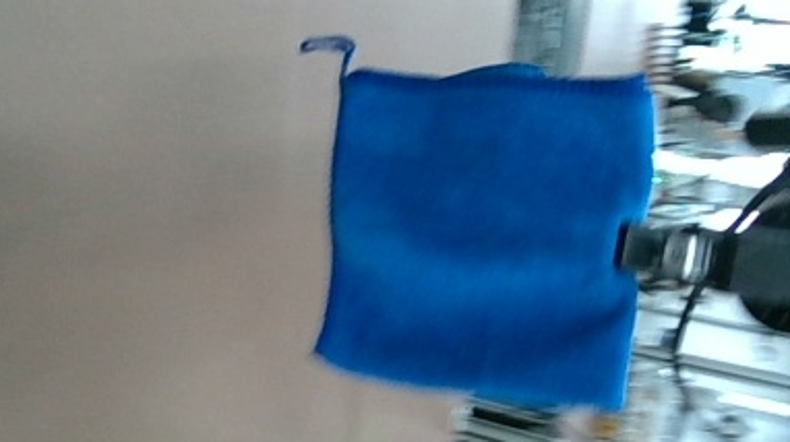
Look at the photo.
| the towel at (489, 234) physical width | 15 centimeters. |
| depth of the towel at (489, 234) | 40 centimeters. |
